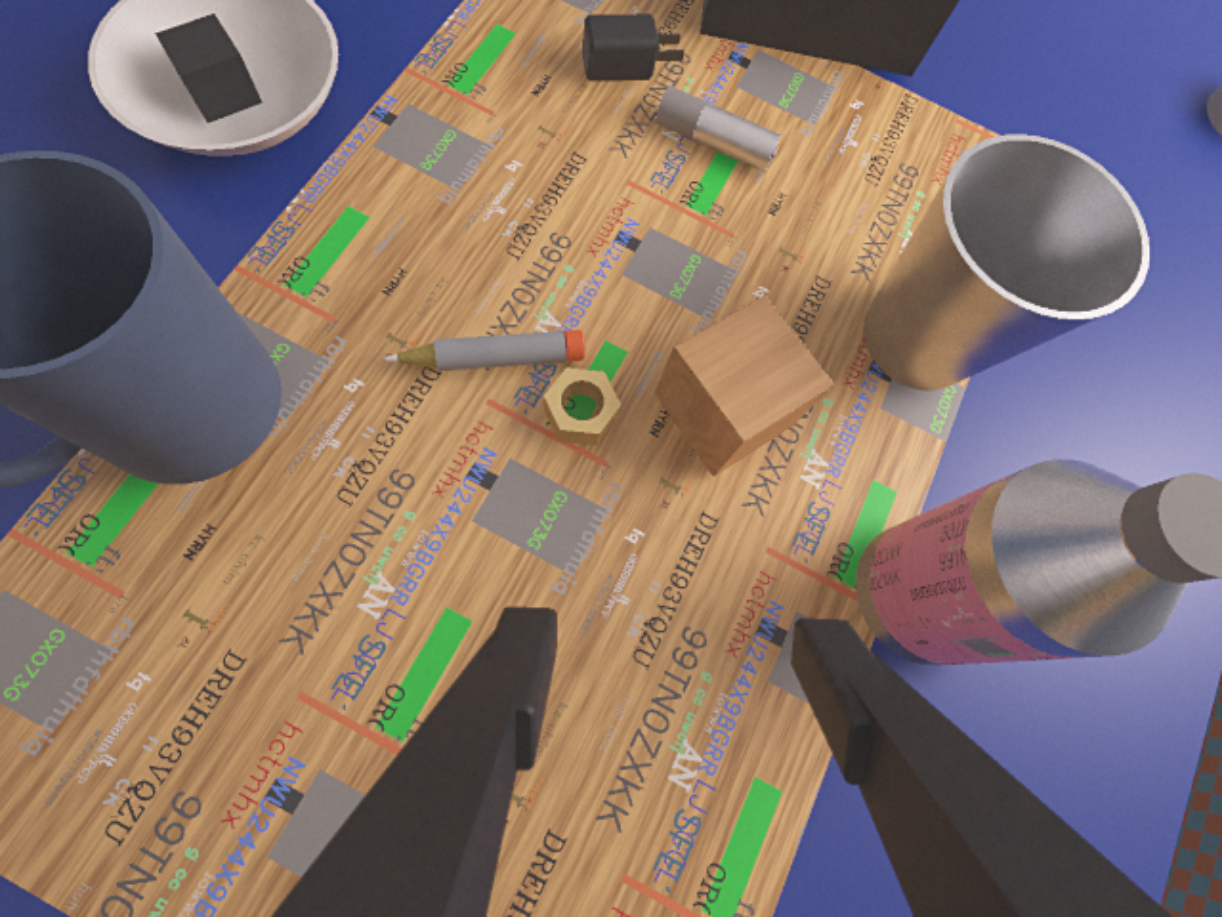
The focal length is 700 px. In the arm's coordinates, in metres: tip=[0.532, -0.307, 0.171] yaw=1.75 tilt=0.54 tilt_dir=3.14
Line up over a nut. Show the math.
Nut: at (589, 388)
Spot straight below the gripper: (582, 668)
Offset right in the picture ≈ -0.005 m
Offset up in the picture ≈ 0.132 m
Picture right, in the arm's axes = (cos(yaw), sin(yaw)) = (cos(1.75), sin(1.75)) = (-0.178, 0.984)
Picture up, in the arm's axes = (-sin(yaw), cos(yaw)) = (-0.984, -0.178)
Move = offset right · picture right + offset up · picture up = -0.005 · (-0.178, 0.984) + 0.132 · (-0.984, -0.178) = (-0.129, -0.028) m
New position = tip + move = (0.532, -0.307) + (-0.129, -0.028) = (0.403, -0.335) m
Length of the move = √((-0.129)² + (-0.028)²) = 0.132 m
Lined up before moving (within 0.02 m)? 0.132 ≥ 0.02, so no
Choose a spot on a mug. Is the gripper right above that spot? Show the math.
Mug: at (146, 371)
Spot straight below the gripper: (582, 668)
Offset right in the picture ≈ -0.160 m
Offset up in the picture ≈ 0.087 m
Picture right, in the arm's axes = (cos(yaw), sin(yaw)) = (cos(1.75), sin(1.75)) = (-0.178, 0.984)
Picture up, in the arm's axes = (-sin(yaw), cos(yaw)) = (-0.984, -0.178)
Move = offset right · picture right + offset up · picture up = -0.160 · (-0.178, 0.984) + 0.087 · (-0.984, -0.178) = (-0.057, -0.173) m
New position = tip + move = (0.532, -0.307) + (-0.057, -0.173) = (0.475, -0.480) m
Length of the move = √((-0.057)² + (-0.173)²) = 0.182 m
Lined up (within 0.02 m)? 0.182 ≥ 0.02, so no
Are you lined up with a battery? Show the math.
Battery: at (716, 128)
Spot straight below the gripper: (582, 668)
Offset right in the picture ≈ 0.058 m
Offset up in the picture ≈ 0.292 m
Picture right, in the arm's axes = (cos(yaw), sin(yaw)) = (cos(1.75), sin(1.75)) = (-0.178, 0.984)
Picture up, in the arm's axes = (-sin(yaw), cos(yaw)) = (-0.984, -0.178)
Move = offset right · picture right + offset up · picture up = 0.058 · (-0.178, 0.984) + 0.292 · (-0.984, -0.178) = (-0.298, 0.005) m
New position = tip + move = (0.532, -0.307) + (-0.298, 0.005) = (0.234, -0.302) m
Length of the move = √((-0.298)² + 0.005²) = 0.298 m
Lined up (within 0.02 m)? 0.298 ≥ 0.02, so no
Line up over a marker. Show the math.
Marker: at (495, 350)
Spot straight below the gripper: (582, 668)
Offset right in the picture ≈ -0.052 m
Offset up in the picture ≈ 0.146 m
Picture right, in the arm's axes = (cos(yaw), sin(yaw)) = (cos(1.75), sin(1.75)) = (-0.178, 0.984)
Picture up, in the arm's axes = (-sin(yaw), cos(yaw)) = (-0.984, -0.178)
Move = offset right · picture right + offset up · picture up = -0.052 · (-0.178, 0.984) + 0.146 · (-0.984, -0.178) = (-0.134, -0.077) m
New position = tip + move = (0.532, -0.307) + (-0.134, -0.077) = (0.398, -0.384) m
Length of the move = √((-0.134)² + (-0.077)²) = 0.155 m
Lined up before moving (within 0.02 m)? 0.155 ≥ 0.02, so no
